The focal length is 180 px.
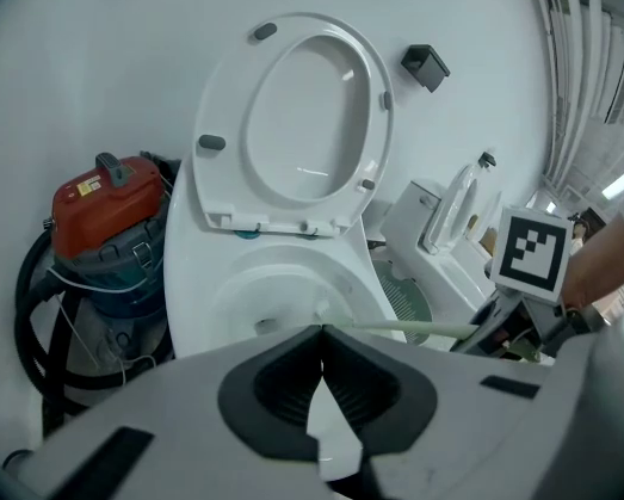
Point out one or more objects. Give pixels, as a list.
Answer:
- handle (443,329)

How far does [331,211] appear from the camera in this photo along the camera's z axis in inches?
15.44

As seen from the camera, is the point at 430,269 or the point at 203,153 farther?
the point at 430,269

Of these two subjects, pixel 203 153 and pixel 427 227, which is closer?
pixel 203 153

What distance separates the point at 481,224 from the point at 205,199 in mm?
2222

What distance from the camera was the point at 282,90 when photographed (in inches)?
8.98

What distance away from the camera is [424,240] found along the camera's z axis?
0.708 meters

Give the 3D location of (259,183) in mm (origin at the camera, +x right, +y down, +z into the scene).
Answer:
(-88, -111, 282)

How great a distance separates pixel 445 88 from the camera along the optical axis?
22.35 inches

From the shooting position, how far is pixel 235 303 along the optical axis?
0.338 metres

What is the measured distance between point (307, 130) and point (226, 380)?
1.177ft

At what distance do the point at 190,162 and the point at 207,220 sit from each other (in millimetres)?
96

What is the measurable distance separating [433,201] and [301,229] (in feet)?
1.986

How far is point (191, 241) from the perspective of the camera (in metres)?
0.265

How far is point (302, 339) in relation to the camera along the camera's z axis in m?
0.090

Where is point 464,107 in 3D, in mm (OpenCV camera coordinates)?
(888, -816, 663)

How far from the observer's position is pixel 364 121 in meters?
0.299

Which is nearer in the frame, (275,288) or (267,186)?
(267,186)
